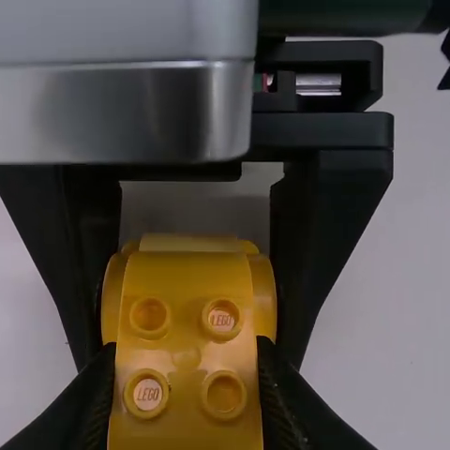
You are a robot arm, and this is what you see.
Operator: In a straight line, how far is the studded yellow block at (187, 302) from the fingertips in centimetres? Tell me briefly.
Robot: I estimate 1.8 cm.
